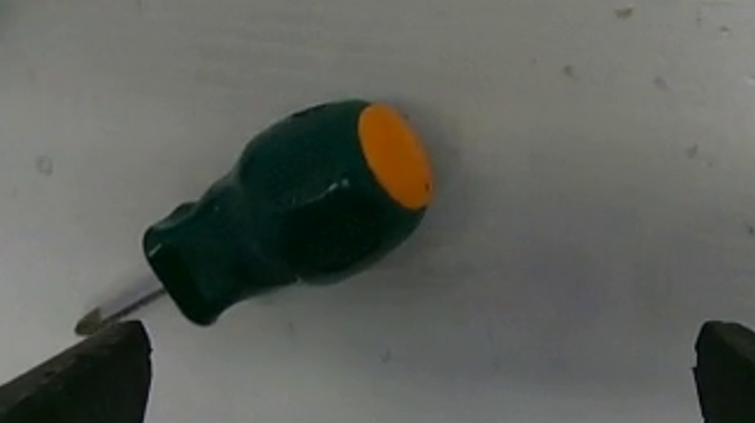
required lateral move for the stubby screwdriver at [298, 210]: left
